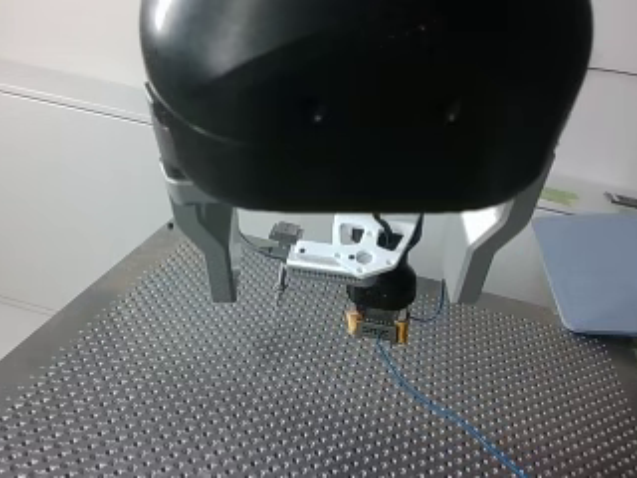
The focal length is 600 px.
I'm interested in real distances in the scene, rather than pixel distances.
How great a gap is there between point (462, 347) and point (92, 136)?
1173 millimetres

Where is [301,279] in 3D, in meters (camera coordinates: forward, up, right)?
(0.991, -0.067, -0.028)

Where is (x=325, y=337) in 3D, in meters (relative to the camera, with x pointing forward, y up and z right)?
(0.849, -0.139, 0.010)

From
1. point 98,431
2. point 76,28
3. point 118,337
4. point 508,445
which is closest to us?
point 98,431

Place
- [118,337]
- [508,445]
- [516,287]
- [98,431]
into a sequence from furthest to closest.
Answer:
[516,287] > [118,337] > [508,445] > [98,431]

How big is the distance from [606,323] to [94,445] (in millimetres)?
785

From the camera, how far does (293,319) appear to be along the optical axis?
34.56 inches

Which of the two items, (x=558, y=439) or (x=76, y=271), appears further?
(x=76, y=271)

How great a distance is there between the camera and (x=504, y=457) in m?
0.69

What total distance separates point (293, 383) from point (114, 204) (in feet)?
3.69

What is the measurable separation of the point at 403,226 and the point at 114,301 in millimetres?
485

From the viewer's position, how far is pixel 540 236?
46.78 inches

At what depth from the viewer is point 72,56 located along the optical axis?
5.782 feet

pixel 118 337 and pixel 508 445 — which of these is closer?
pixel 508 445

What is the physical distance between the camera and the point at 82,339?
0.75m

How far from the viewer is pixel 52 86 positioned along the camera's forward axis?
1652mm

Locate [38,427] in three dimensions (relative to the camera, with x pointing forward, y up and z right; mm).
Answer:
(610, -194, -288)

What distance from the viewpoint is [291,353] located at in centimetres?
80.2

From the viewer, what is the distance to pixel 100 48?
1737 mm

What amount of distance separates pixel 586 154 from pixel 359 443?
47.75 inches

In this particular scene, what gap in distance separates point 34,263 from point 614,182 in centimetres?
166.7

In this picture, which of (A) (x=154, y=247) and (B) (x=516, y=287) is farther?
(B) (x=516, y=287)

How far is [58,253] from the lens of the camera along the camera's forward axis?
5.912 feet
